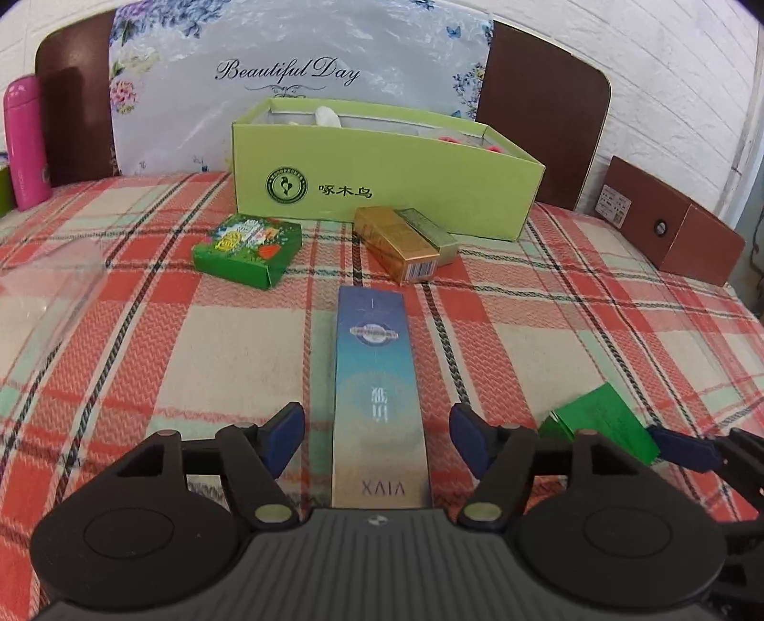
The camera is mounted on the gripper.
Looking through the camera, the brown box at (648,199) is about 14.9 in away.
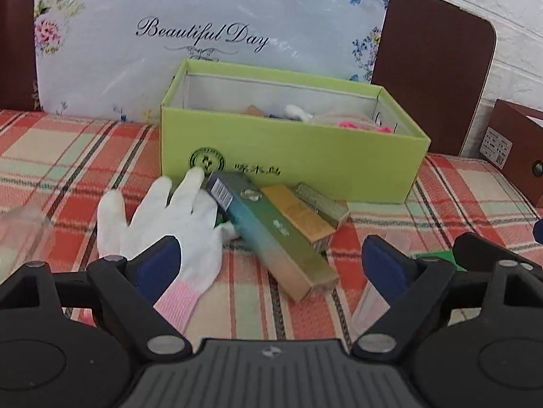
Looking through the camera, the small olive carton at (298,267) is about 10.0 in away.
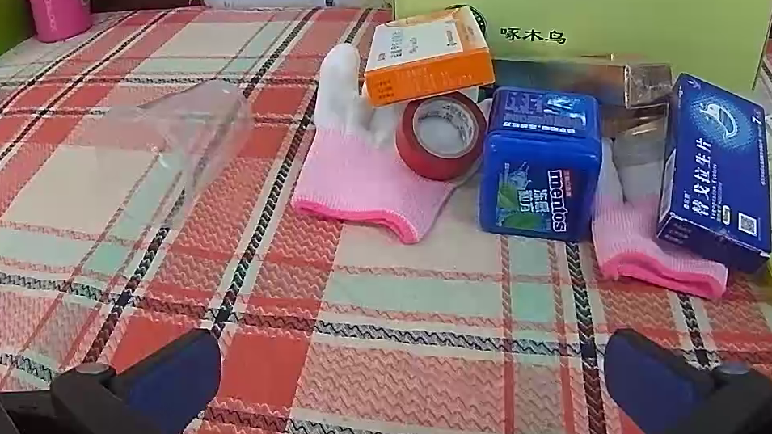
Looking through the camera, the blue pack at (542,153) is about 10.2 in away.
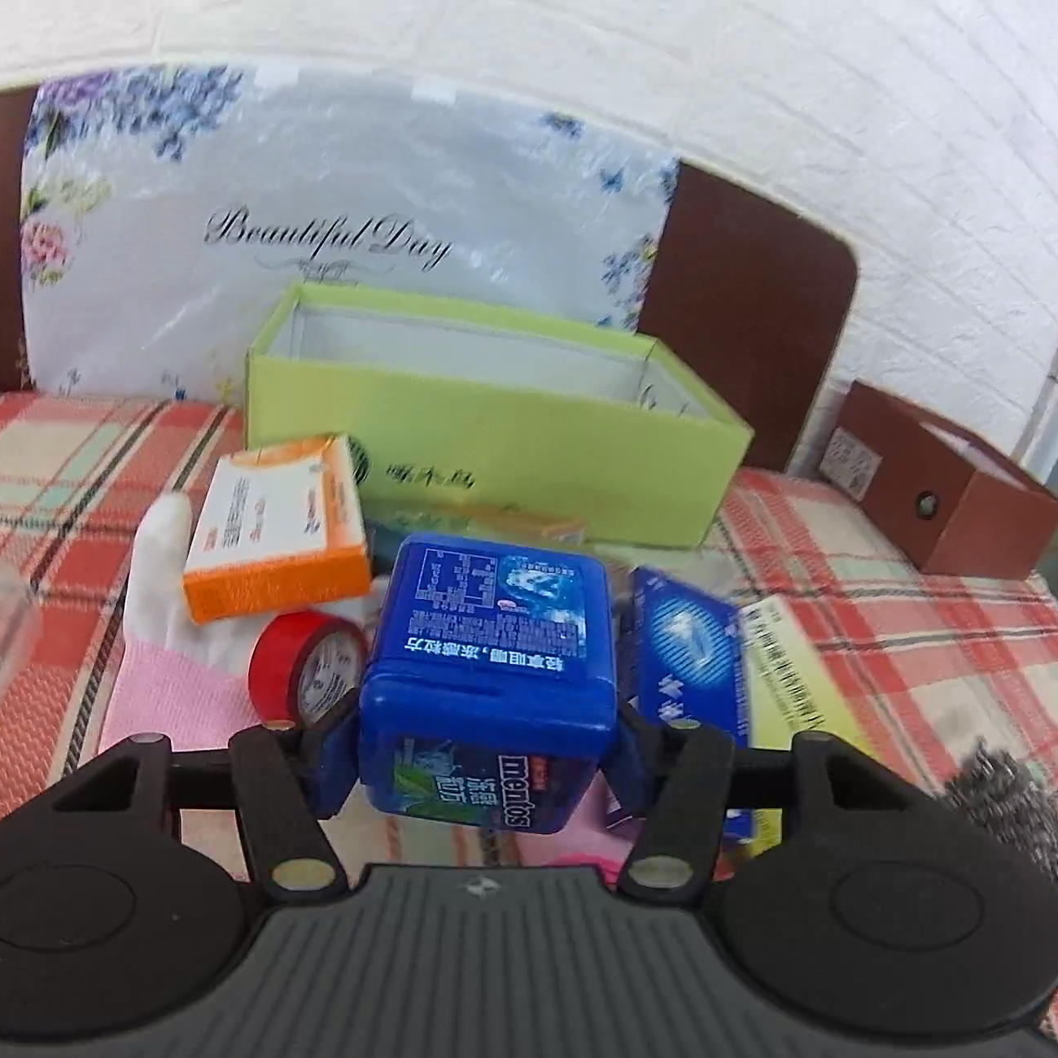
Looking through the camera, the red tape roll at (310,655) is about 7.4 in away.
